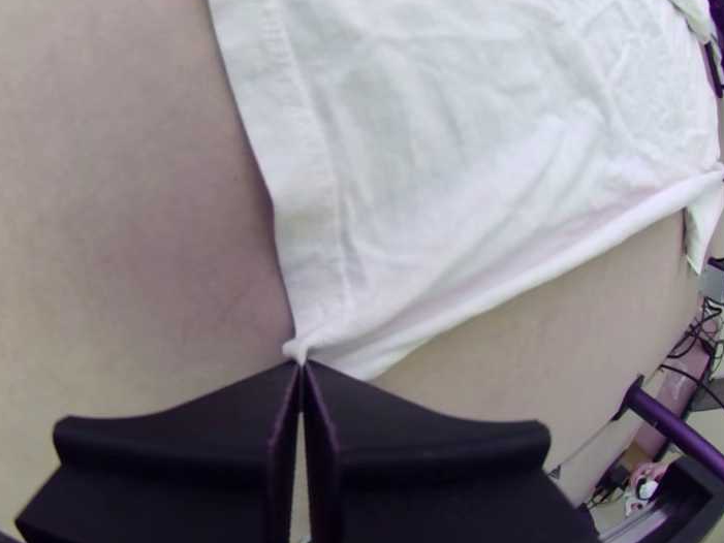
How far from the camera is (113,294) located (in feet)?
0.310

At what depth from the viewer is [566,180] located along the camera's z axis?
0.506 ft

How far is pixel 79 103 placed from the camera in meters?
0.073

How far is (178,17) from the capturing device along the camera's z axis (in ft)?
0.253

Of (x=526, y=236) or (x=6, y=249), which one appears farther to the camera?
(x=526, y=236)

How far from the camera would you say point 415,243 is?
129 mm

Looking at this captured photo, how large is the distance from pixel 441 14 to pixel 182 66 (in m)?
0.095

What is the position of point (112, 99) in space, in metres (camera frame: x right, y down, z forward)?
(-0.072, -0.053, 0.078)

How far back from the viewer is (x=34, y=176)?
0.238 feet

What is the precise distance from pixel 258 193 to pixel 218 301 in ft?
0.125

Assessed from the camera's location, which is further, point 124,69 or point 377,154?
point 377,154

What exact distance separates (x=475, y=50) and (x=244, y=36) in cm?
8.8

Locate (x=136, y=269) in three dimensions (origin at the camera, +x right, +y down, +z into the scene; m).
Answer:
(-0.070, -0.001, 0.096)

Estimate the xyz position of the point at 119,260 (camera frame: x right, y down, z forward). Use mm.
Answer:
(-75, -4, 93)

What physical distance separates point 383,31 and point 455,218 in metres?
0.074

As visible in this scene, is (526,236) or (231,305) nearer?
(231,305)

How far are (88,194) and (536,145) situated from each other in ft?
0.579

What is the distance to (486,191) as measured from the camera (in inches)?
5.36

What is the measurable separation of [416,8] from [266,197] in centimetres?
9.0

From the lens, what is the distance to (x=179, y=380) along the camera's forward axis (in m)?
0.112

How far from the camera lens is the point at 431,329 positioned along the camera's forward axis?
0.463 ft
